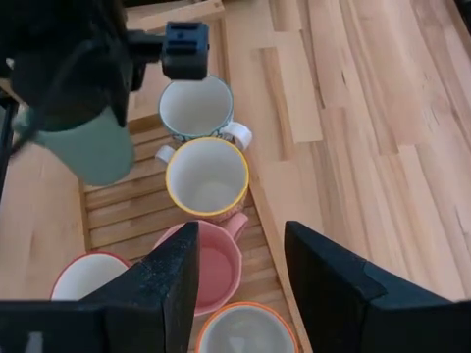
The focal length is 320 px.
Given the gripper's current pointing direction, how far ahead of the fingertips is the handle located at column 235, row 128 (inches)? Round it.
The along-axis distance from the fingertips to the handle located at column 235, row 128 works out to 10 in.
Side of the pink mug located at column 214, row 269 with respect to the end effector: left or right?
The pink mug located at column 214, row 269 lies to the gripper's left.
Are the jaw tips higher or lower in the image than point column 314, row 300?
In the image, the jaw tips appear higher than point column 314, row 300.
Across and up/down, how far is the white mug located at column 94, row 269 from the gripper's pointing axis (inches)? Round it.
In gripper coordinates, pointing the fingers straight at the white mug located at column 94, row 269 calls for a shift of 5 in left and 5 in down.
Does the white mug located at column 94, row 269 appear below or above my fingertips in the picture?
The white mug located at column 94, row 269 appears below the fingertips in the picture.
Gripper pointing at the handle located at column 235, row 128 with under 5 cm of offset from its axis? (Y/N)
Y
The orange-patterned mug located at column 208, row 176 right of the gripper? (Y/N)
N
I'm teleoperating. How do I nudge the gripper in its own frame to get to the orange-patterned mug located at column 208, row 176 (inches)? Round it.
In gripper coordinates, the offset from the fingertips to the orange-patterned mug located at column 208, row 176 is 1 in left, 3 in down and 11 in forward.
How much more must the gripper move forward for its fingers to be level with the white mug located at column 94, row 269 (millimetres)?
The approach depth from the fingertips to the white mug located at column 94, row 269 is about 161 mm.
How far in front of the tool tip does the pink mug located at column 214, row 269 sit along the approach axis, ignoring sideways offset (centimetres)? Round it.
Along the gripper's pointing direction, the pink mug located at column 214, row 269 lies ahead of the fingertips by 23 cm.
